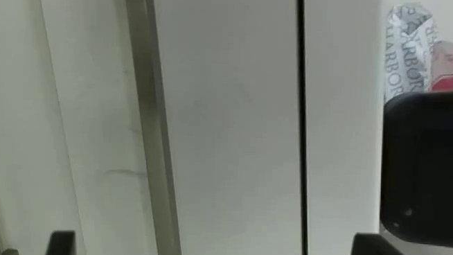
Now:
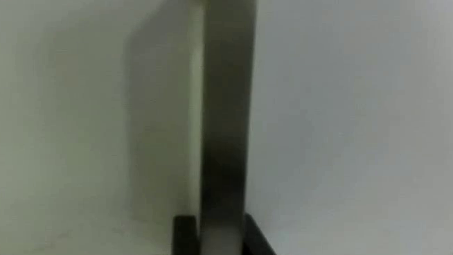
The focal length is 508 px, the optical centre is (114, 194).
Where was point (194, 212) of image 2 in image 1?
moved
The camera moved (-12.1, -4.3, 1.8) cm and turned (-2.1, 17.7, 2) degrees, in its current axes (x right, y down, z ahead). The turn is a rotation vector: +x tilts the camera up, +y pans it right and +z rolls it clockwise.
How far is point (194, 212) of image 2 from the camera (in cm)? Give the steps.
Same point in image 1: it moved, so can't triangulate
Depth by eye ≈ 18.0 cm
